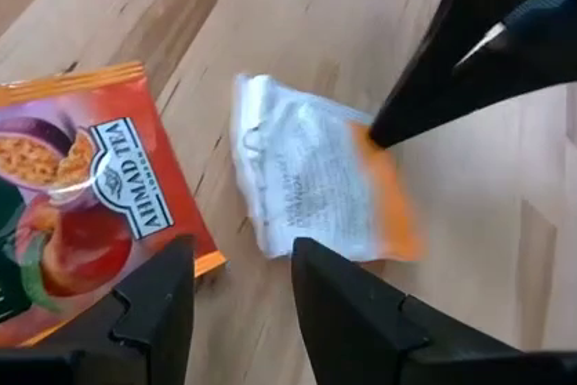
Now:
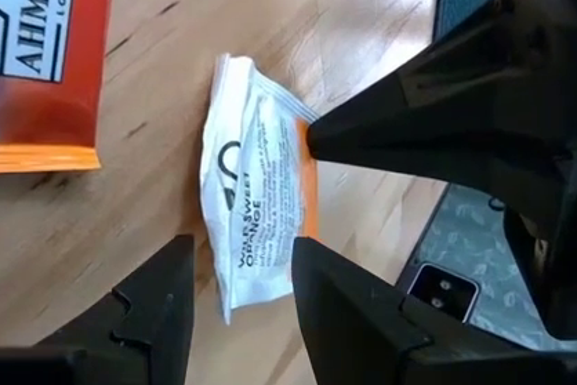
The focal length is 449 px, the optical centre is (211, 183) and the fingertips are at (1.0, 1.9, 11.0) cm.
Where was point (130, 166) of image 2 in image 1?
[249, 250]
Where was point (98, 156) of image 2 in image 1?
[222, 254]
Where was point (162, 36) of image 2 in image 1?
[224, 162]
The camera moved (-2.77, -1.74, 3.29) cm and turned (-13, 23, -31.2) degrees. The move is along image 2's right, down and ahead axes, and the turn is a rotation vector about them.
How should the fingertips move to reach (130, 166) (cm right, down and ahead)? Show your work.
Match in image 1: (249, 250)
Lens distortion: small
Without the rotation = (249, 250) rotated by (13, -23, 31.2) degrees = (58, 112)
Shift in x = 58 - 130 = -72 px
Pixels from centre = 58 - 211 = -153 px
Depth = (focal length × move right - pixels from centre × move ahead) / shift = (449 × (-2.77) - (-153) × 3.29) / (-72) = (-1243.73 - (-503.37)) / (-72) = -740.36 / (-72) = 10.3 cm
Right of the camera = (x - centre x) × depth / focal length = (130 - 211) × 10.3 / 449 = -1.9 cm
Down from the camera = (y - centre y) × depth / focal length = (166 - 183) × 10.3 / 449 = -0.4 cm
From the fingertips = (right, down, depth) - fingertips = (-1.9, -0.4, 10.3) - (1.0, 1.9, 11.0) = (-2.9, -2.3, -0.7) cm
If I closed now, would that point be between the fingertips? no
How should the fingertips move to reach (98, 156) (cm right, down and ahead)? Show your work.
Match in image 1: (222, 254)
Lens distortion: small
Without the rotation = (222, 254) rotated by (13, -23, 31.2) degrees = (29, 101)
Shift in x = 29 - 98 = -69 px
Pixels from centre = 29 - 211 = -182 px
Depth = (focal length × move right - pixels from centre × move ahead) / shift = (449 × (-2.77) - (-182) × 3.29) / (-69) = (-1243.73 - (-598.78)) / (-69) = -644.95 / (-69) = 9.3 cm
Right of the camera = (x - centre x) × depth / focal length = (98 - 211) × 9.3 / 449 = -2.3 cm
Down from the camera = (y - centre y) × depth / focal length = (156 - 183) × 9.3 / 449 = -0.6 cm
From the fingertips = (right, down, depth) - fingertips = (-2.3, -0.6, 9.3) - (1.0, 1.9, 11.0) = (-3.3, -2.5, -1.7) cm
If I closed now, would that point be between the fingertips? no
